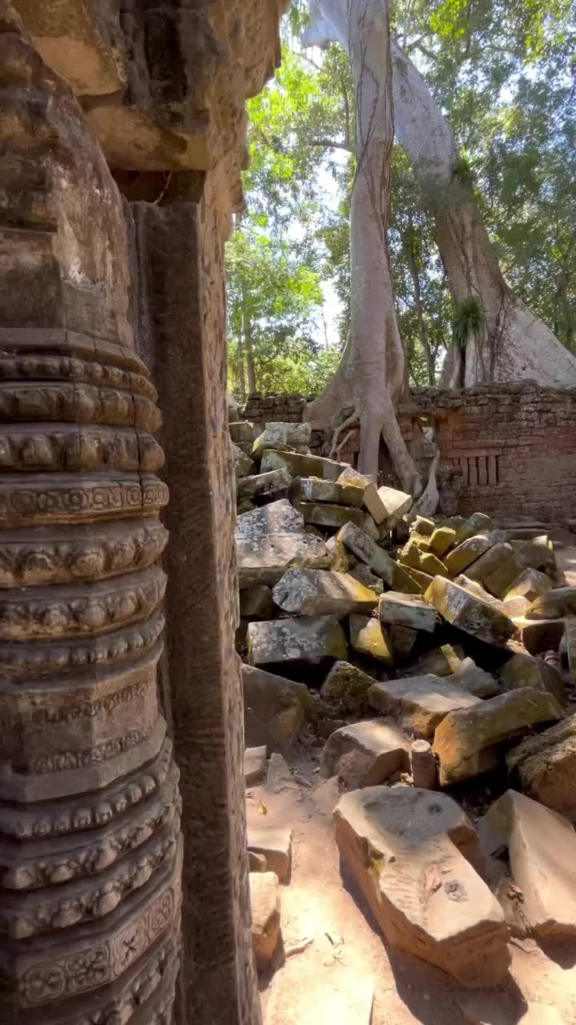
Depth estimate for the sandstone block at <425, 878>, please. (Unit: metres) No need to be exact. Return JSON. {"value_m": 2.6}
Estimate the camera's range to the point at <112, 736>. (Unit: metres) No need to be exact. Return JSON. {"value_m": 1.4}
What's the distance to the point at <210, 831> from the camera position, in metres? No need to be exact. Return JSON. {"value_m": 2.0}
How much distance separates the camera from the point at <82, 568>, in metres? No need to be exact. Return JSON. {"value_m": 1.4}
Work out how far the point at <93, 84> is from the camera's viewpoint. (Unit: metres) No need to be exact. Return JSON. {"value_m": 1.6}
